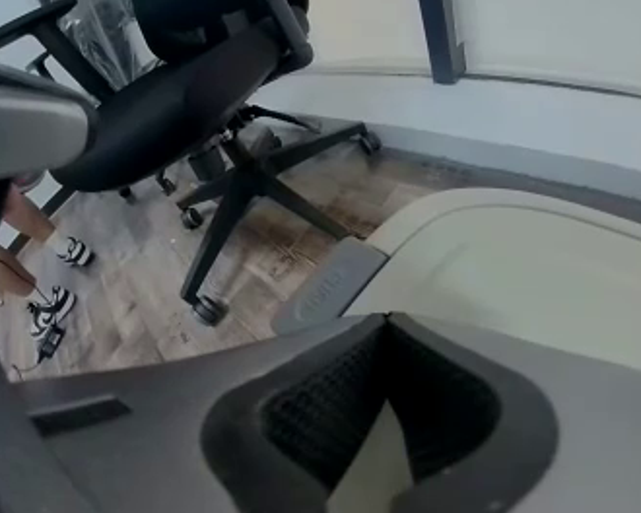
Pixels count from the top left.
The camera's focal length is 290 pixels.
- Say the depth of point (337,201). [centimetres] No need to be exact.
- 78 cm
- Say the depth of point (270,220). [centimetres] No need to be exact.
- 84 cm
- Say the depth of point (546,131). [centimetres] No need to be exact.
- 50 cm
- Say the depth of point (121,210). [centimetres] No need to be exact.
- 132 cm
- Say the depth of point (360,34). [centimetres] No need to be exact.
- 87 cm
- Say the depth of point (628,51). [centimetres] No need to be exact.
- 35 cm
